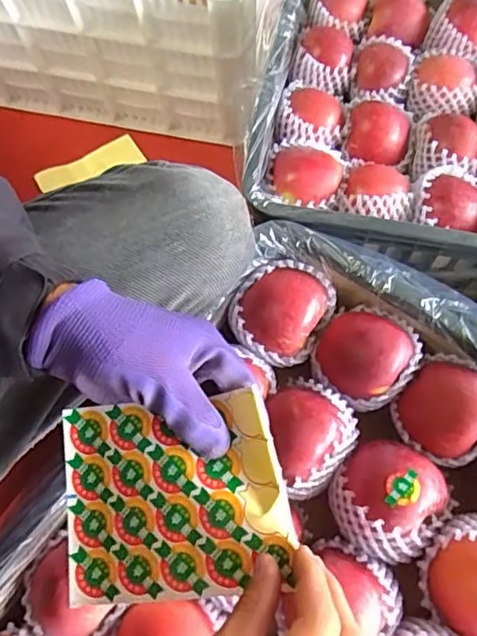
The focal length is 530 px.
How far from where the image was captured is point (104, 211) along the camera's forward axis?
38.0 centimetres

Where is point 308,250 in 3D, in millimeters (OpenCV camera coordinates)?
(65, -64, 483)

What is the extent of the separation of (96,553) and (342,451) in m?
0.20

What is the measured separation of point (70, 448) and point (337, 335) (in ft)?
0.78

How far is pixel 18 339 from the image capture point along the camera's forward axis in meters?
0.30

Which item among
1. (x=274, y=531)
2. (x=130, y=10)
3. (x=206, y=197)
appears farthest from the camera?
(x=130, y=10)

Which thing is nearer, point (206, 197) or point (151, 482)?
point (151, 482)

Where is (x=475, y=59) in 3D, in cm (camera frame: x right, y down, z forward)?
(27.4, -30.0, 58.6)

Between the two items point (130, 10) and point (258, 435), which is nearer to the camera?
point (258, 435)

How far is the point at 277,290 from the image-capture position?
0.47 metres

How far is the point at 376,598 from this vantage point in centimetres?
39.7

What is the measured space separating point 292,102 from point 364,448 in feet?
1.16

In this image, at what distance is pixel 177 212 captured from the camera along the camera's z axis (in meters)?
0.38

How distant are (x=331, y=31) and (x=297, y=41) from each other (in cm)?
4.0

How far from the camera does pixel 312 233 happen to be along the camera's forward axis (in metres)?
0.49

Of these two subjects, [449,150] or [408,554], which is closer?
[408,554]

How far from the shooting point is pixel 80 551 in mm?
338

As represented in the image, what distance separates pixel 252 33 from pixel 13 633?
0.69m

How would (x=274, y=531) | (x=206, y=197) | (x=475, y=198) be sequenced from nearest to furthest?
1. (x=274, y=531)
2. (x=206, y=197)
3. (x=475, y=198)

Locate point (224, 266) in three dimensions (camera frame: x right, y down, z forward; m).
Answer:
(-0.010, -0.040, 0.394)

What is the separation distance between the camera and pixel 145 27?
0.68 meters

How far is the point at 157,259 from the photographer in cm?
37.4

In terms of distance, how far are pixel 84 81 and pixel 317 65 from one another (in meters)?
0.41
